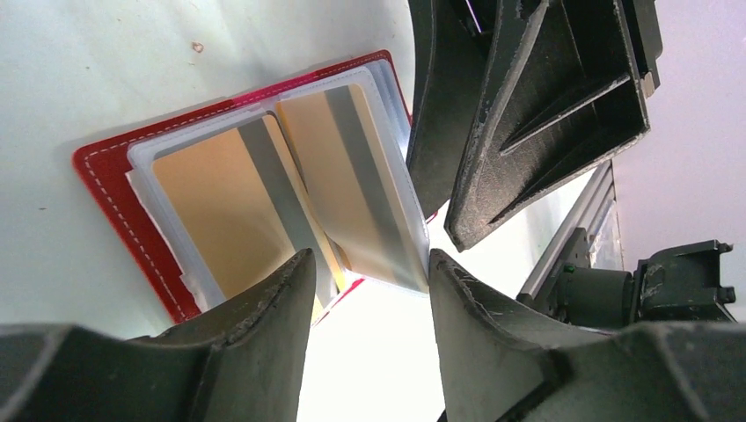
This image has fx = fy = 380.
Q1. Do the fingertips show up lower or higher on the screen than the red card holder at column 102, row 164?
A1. lower

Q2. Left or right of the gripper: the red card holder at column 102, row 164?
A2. left

